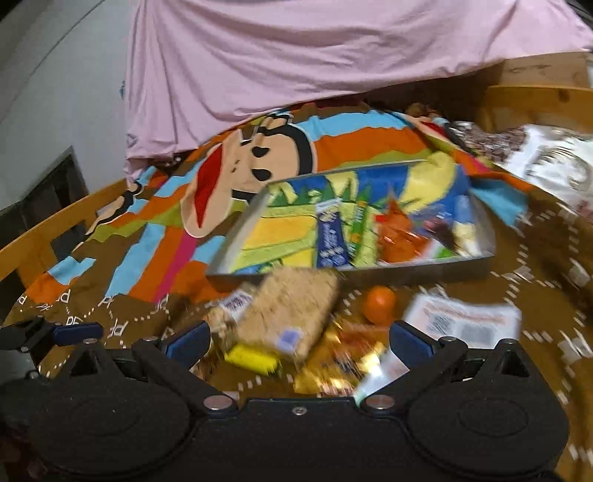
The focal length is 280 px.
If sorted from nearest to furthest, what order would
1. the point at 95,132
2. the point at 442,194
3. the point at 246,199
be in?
the point at 442,194, the point at 246,199, the point at 95,132

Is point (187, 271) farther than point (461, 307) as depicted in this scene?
Yes

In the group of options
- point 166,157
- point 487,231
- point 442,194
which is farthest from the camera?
point 166,157

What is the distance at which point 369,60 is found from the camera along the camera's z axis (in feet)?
1.745

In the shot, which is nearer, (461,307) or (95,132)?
(461,307)

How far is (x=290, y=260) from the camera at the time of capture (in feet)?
1.221

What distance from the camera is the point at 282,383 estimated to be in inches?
7.91

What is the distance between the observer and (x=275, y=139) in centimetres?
59.2

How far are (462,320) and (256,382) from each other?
17.6cm

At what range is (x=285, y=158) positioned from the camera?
55.9cm

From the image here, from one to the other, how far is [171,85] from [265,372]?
3.283ft

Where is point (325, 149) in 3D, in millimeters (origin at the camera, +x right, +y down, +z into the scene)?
(52, -217, 535)

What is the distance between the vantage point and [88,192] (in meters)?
1.192

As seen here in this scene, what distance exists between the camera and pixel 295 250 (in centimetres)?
38.7

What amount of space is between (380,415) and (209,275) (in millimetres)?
334

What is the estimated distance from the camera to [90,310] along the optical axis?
31.1 cm

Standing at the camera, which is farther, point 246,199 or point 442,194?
point 246,199

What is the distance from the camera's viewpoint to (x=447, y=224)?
0.308 meters

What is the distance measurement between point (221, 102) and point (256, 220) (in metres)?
0.499

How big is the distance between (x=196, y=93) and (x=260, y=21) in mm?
329

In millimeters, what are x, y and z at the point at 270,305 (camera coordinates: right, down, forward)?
(-26, 45, 248)

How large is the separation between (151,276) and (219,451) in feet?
1.356

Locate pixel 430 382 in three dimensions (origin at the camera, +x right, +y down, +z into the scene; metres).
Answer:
(0.035, 0.034, 0.062)
